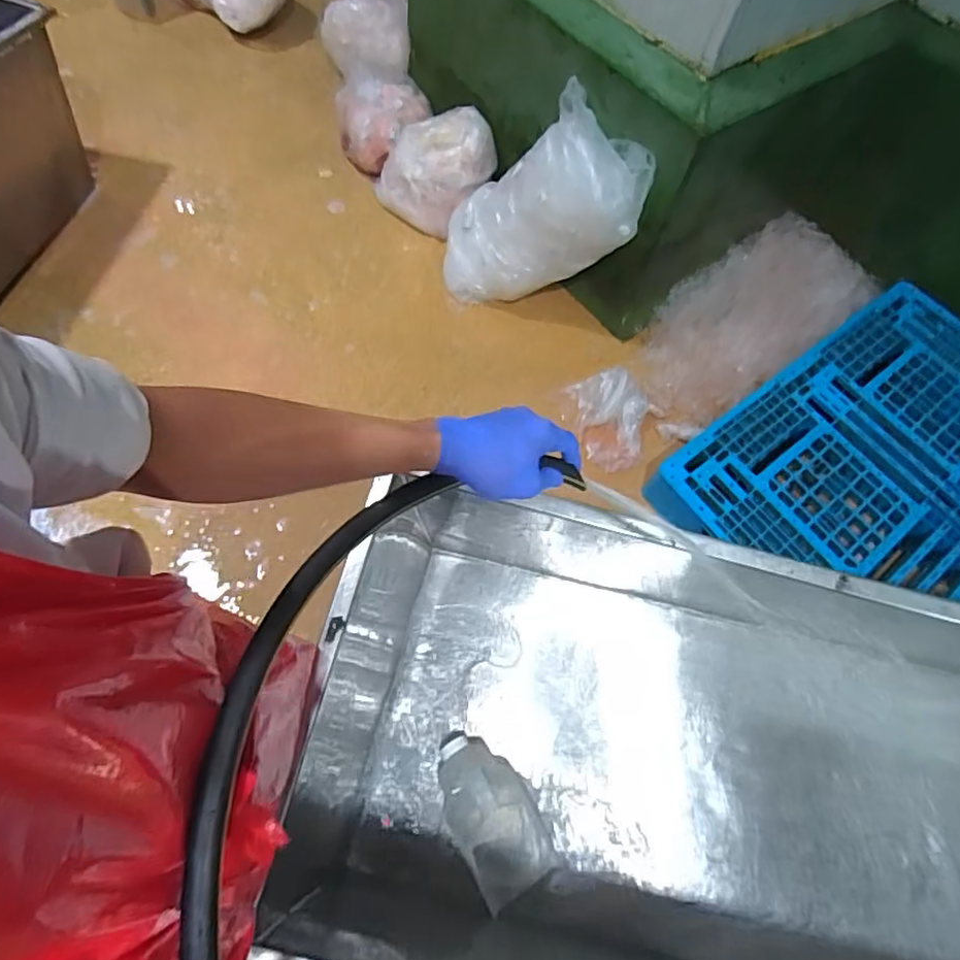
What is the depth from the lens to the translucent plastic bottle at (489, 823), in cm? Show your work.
Edge pixels: (449, 735), (531, 889)
True size parallel to the image plane ≈ 31.4 cm
Apparent size = √((531 - 449)² + (889 - 735)²) = 174 px
Focal length ≈ 640 px
Distance = focal length · true size / apparent size = 640 · 31.4 / 174 = 115.5 cm
